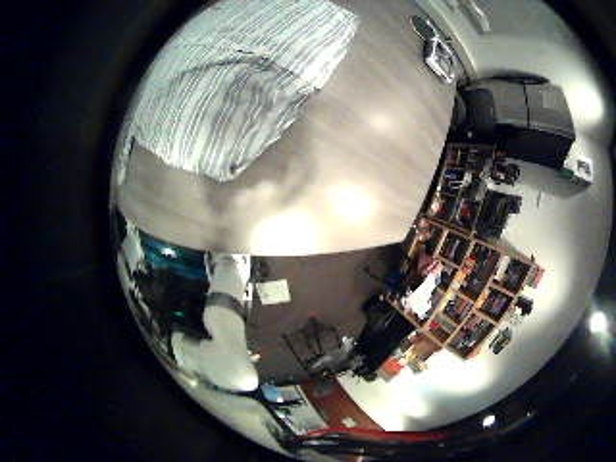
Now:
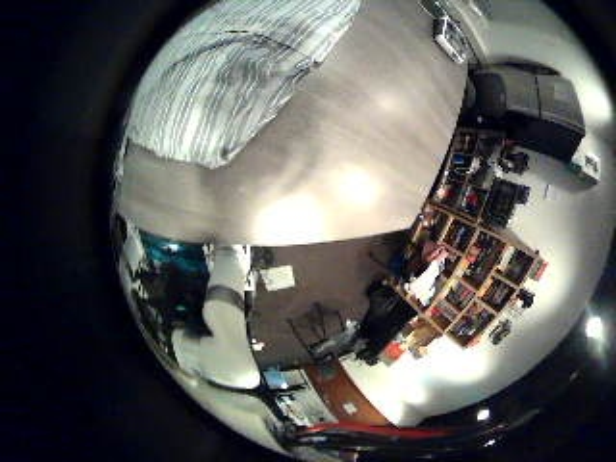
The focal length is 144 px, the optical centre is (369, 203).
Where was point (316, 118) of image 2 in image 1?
[315, 139]
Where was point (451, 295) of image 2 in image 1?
[449, 307]
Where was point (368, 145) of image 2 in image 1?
[363, 164]
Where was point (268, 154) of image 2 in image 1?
[271, 171]
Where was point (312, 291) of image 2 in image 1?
[308, 306]
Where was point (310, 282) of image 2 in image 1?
[306, 296]
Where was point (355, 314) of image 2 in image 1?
[351, 330]
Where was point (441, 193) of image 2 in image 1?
[435, 207]
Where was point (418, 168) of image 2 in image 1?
[410, 184]
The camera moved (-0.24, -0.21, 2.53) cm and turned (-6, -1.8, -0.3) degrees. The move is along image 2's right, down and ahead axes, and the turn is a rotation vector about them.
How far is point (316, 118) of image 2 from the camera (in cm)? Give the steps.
Match in image 1: (315, 139)
Lens distortion: too large to triangulate
Estimated depth ≈ 23.0 cm
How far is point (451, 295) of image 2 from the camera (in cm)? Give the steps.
Match in image 1: (449, 307)
Lens distortion: too large to triangulate
Estimated depth ≈ 158.1 cm
